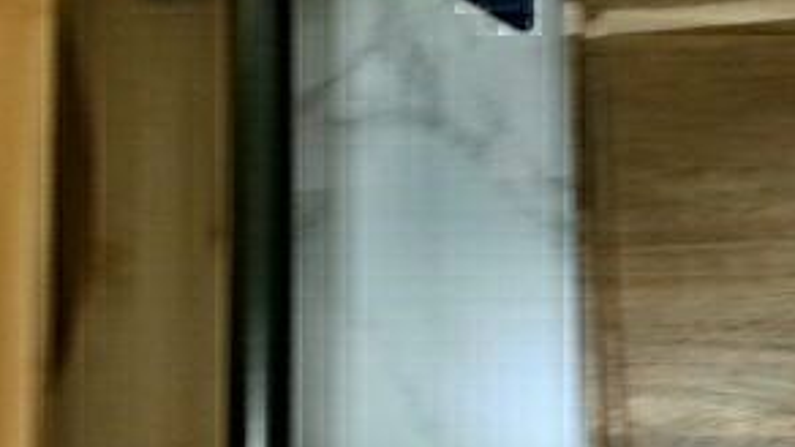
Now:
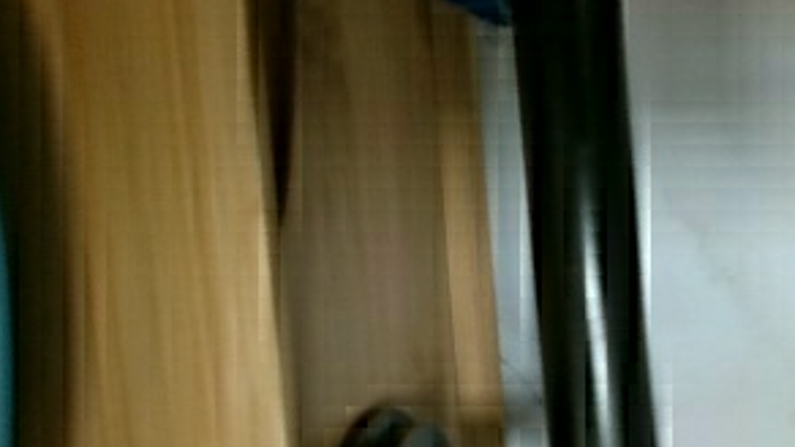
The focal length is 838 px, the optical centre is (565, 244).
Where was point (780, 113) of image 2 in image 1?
[469, 315]
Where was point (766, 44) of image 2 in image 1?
[463, 268]
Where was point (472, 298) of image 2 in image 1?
hidden
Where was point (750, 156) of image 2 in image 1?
[448, 343]
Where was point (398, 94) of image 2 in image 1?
[186, 291]
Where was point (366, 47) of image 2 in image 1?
[159, 264]
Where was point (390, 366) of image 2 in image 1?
out of view
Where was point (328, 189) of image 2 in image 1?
[105, 353]
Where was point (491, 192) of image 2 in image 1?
hidden
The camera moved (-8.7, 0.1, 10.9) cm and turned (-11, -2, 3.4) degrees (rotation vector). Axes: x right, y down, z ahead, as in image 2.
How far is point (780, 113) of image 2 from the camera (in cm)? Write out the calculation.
Same point in image 1: (469, 315)
Lens distortion: small
With the camera's turn undone = (469, 315) rotated by (11, 2, -3.4) degrees = (498, 158)
Disparity in x = 498 - 780 = -282 px
Pixels from centre = 498 - 565 = -67 px
Depth = (focal length × move right - pixels from centre × move ahead) / disparity = (838 × (-8.7) - (-67) × 10.9) / (-282) = (-7290.6 - (-730.3)) / (-282) = -6560.3 / (-282) = 23.3 cm
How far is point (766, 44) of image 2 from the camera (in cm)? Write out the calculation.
Same point in image 1: (463, 268)
Lens distortion: small
With the camera's turn undone = (463, 268) rotated by (11, 2, -3.4) degrees = (488, 111)
Disparity in x = 488 - 766 = -278 px
Pixels from centre = 488 - 565 = -77 px
Depth = (focal length × move right - pixels from centre × move ahead) / disparity = (838 × (-8.7) - (-77) × 10.9) / (-278) = (-7290.6 - (-839.3)) / (-278) = -6451.3 / (-278) = 23.2 cm
